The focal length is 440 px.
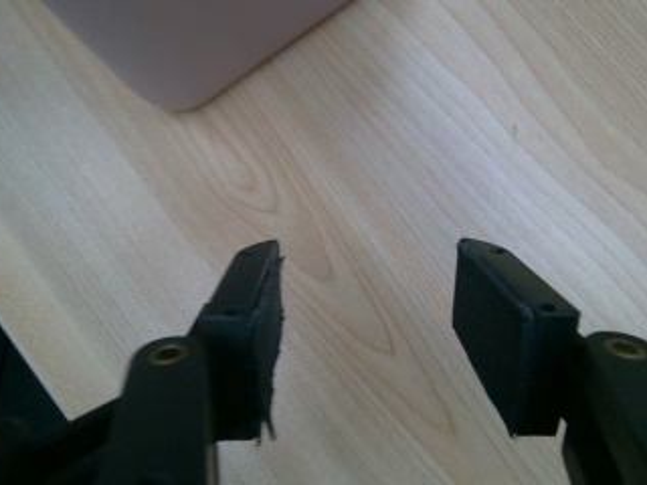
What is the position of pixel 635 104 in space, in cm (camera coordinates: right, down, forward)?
(13.8, -6.1, 19.0)

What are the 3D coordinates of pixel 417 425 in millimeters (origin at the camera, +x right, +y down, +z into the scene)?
(38, 74, 177)

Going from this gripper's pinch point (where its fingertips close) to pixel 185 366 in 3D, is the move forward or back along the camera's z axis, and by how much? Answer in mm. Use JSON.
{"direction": "back", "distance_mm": 47}

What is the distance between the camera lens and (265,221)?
0.618 feet

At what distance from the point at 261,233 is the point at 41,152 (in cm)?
10.4

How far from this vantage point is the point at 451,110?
0.629ft

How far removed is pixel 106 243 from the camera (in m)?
0.189

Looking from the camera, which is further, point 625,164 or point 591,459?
point 625,164

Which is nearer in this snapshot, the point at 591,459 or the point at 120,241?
the point at 591,459

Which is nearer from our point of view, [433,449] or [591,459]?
[591,459]

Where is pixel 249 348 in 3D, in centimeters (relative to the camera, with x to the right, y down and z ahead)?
(-1.2, 1.8, 7.4)

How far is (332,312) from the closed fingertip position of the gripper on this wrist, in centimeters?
7.5

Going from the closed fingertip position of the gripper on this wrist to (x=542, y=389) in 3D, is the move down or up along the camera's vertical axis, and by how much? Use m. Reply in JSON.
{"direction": "down", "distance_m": 0.018}

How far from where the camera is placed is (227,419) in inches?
3.03

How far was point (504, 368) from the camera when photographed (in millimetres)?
79

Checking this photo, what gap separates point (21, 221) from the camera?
19.1cm

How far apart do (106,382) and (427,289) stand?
0.139 meters

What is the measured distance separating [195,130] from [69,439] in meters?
0.154

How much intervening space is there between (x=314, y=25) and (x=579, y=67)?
11.9 centimetres

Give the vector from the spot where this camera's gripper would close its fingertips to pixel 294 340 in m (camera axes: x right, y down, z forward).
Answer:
(-0.023, 0.034, 0.070)

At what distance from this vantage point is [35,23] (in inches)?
7.90

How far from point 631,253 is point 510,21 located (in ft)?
0.379

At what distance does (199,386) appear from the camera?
0.061m

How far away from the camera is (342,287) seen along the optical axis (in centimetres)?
18.4

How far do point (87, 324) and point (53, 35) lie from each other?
131mm
